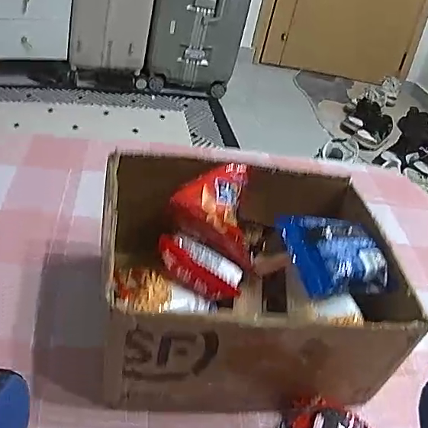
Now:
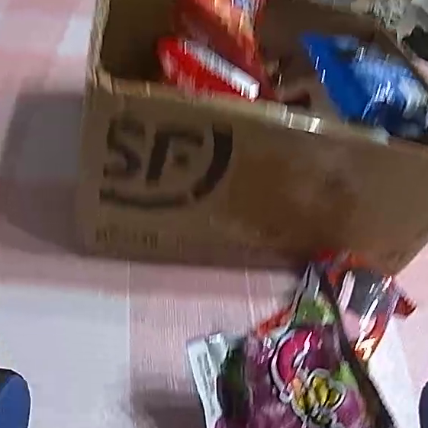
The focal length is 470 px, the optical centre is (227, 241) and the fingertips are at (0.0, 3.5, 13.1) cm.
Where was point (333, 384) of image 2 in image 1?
out of view
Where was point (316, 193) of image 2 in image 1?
[289, 360]
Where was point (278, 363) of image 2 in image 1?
out of view
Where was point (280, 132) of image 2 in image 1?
[253, 330]
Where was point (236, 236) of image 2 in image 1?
[230, 390]
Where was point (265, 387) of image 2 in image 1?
out of view
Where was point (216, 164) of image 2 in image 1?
[207, 353]
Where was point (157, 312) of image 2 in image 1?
out of view
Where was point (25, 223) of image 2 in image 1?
[62, 381]
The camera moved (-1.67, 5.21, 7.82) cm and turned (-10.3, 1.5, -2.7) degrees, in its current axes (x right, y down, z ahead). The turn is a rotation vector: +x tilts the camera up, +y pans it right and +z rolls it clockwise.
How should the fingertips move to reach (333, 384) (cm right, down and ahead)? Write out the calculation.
Match in image 1: out of view, so can't triangulate
Depth ≈ 20.4 cm
Right of the camera ≈ 4.8 cm
Down from the camera ≈ 6.5 cm
From the fingertips = (right, down, depth) - fingertips = (4.8, 6.5, 20.4) - (0.0, 3.5, 13.1) = (4.8, 3.0, 7.3) cm
Is that point where the fingertips would close? no
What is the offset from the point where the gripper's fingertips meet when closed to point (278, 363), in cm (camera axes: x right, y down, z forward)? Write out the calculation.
Match in image 1: out of view, so can't triangulate
Depth ≈ 20.1 cm
Right of the camera = (x - centre x) * depth / focal length = (278 - 227) * 20.1 / 470 = 2.2 cm
Down from the camera = (y - centre y) * depth / focal length = (363 - 241) * 20.1 / 470 = 5.2 cm
From the fingertips = (right, down, depth) - fingertips = (2.2, 5.2, 20.1) - (0.0, 3.5, 13.1) = (2.2, 1.7, 7.0) cm
Is that point where the fingertips would close? no
